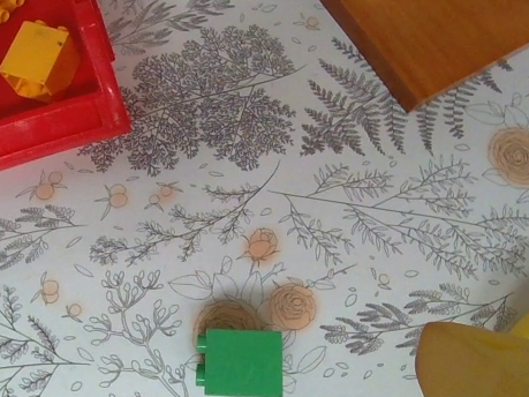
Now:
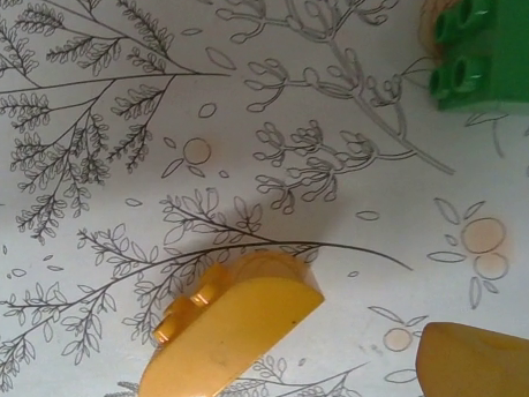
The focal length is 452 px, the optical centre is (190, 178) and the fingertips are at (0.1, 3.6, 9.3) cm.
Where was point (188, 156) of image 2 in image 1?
out of view
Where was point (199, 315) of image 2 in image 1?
out of view
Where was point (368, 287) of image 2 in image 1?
out of view
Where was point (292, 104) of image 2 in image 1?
[124, 382]
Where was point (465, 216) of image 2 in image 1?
out of view
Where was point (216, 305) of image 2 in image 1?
out of view
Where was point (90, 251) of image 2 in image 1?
out of view
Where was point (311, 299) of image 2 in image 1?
out of view
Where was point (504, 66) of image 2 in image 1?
[210, 378]
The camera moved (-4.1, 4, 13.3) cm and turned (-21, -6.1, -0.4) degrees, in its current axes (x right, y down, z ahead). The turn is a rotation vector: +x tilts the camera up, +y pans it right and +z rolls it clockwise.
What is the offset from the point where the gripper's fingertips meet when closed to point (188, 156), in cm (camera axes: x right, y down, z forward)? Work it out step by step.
Match in image 1: out of view, so can't triangulate
Depth ≈ 15.1 cm
Right of the camera = (x - centre x) * depth / focal length = (188 - 190) * 15.1 / 452 = -0.1 cm
Down from the camera = (y - centre y) * depth / focal length = (156 - 178) * 15.1 / 452 = -0.7 cm
From the fingertips = (right, down, depth) - fingertips = (-0.1, -0.7, 15.1) - (0.1, 3.6, 9.3) = (-0.2, -4.3, 5.8) cm
Between the fingers? no
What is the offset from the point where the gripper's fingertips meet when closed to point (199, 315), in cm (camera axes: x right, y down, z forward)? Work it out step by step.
Match in image 1: out of view, so can't triangulate
Depth ≈ 12.2 cm
Right of the camera = (x - centre x) * depth / focal length = (199 - 190) * 12.2 / 452 = 0.2 cm
Down from the camera = (y - centre y) * depth / focal length = (315 - 178) * 12.2 / 452 = 3.7 cm
From the fingertips = (right, down, depth) - fingertips = (0.2, 3.7, 12.2) - (0.1, 3.6, 9.3) = (0.1, 0.1, 2.9) cm
Between the fingers? no
